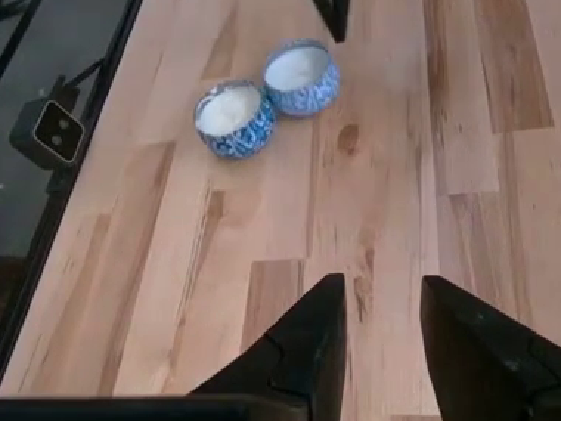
(1) At what distance from the camera does the spot at pixel x=121, y=170 appear? (Unit: centimeters)
Solution: 44.2
(2) Determine the distance from the spot at pixel x=523, y=15 to the spot at pixel x=160, y=328. (Unit: centimeters)
Solution: 38.3
(3) the spot at pixel x=27, y=25 or the spot at pixel x=160, y=328 nearer to camera
Solution: spot at pixel x=160, y=328
(4) Depth-wise, which is further back, the spot at pixel x=558, y=186 or the spot at pixel x=43, y=120?
Solution: spot at pixel x=43, y=120
(5) From where this photo was taken, how far away is the spot at pixel x=96, y=341? (Unit: centimeters)
Solution: 36.5
(6) Looking at this photo, what's the depth of the spot at pixel x=523, y=15? (Unit: centimeters)
Solution: 37.9
(7) How far does the spot at pixel x=121, y=170 sit from the spot at pixel x=27, y=25? (Unit: centimeters)
Solution: 236.2
